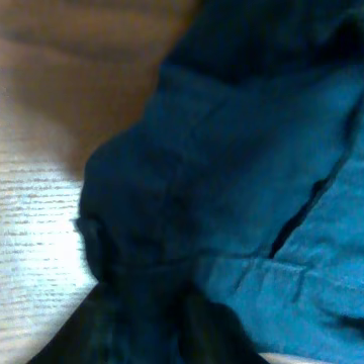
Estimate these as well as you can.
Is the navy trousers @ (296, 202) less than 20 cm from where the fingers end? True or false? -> True
